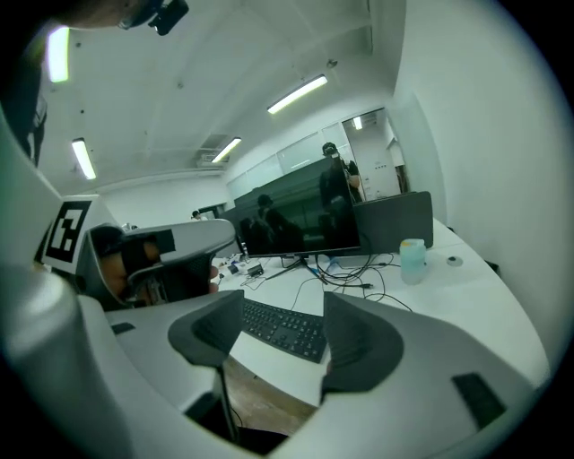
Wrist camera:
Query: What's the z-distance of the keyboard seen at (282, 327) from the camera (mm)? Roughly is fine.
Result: 343 millimetres
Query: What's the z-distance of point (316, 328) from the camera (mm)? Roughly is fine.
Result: 305 millimetres
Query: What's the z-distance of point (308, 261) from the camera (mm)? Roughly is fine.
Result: 661 millimetres
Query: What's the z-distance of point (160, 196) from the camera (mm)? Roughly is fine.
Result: 2973 millimetres
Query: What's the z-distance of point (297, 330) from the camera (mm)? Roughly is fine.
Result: 318 millimetres
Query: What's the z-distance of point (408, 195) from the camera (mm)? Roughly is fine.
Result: 404 millimetres
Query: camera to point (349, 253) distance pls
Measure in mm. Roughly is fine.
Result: 612 millimetres
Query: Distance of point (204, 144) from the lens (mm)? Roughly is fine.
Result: 3271 millimetres
